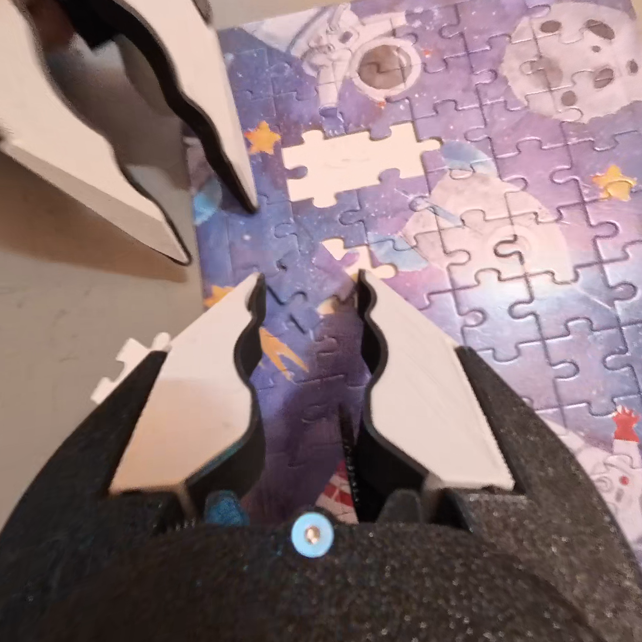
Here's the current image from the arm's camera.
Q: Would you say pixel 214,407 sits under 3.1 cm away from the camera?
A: nope
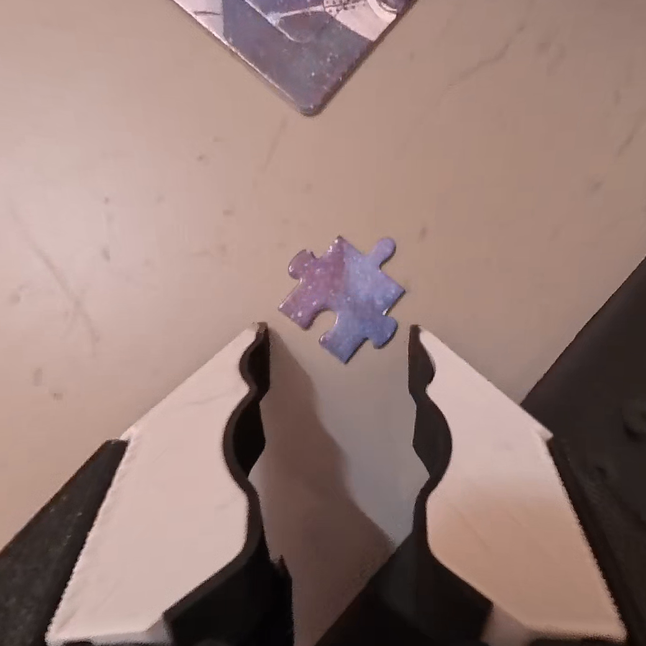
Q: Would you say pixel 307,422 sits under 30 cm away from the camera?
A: yep
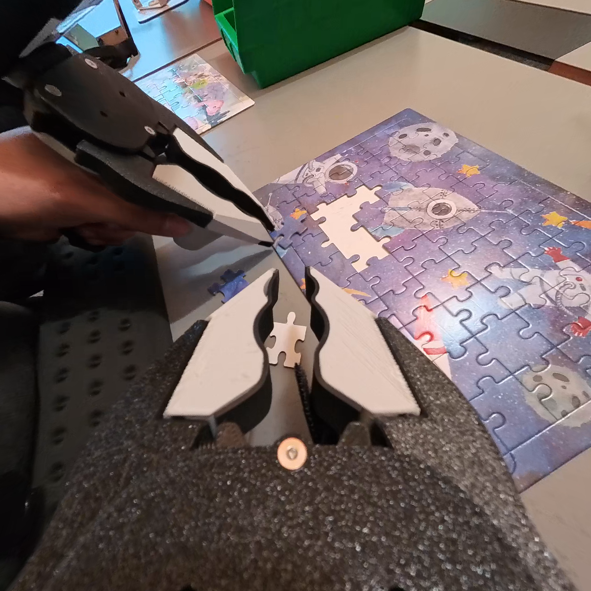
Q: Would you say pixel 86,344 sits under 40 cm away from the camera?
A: yep
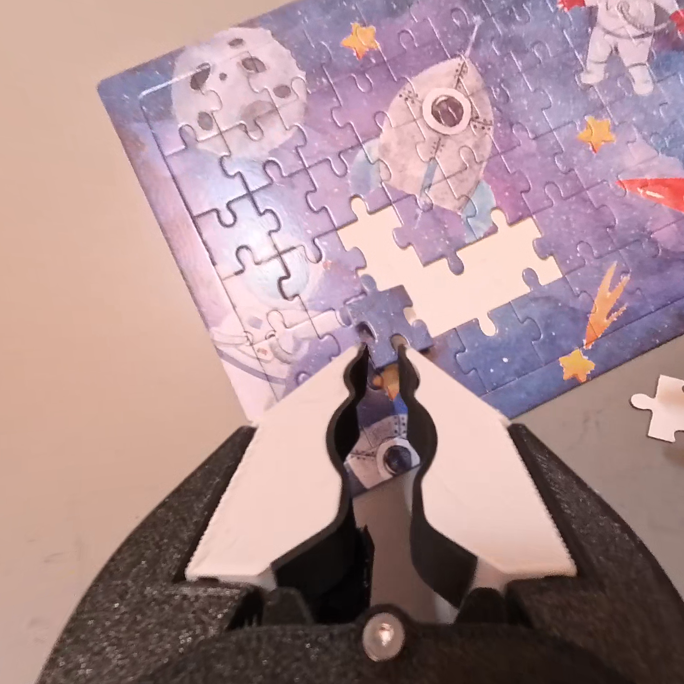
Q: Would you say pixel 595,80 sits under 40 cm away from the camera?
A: yep
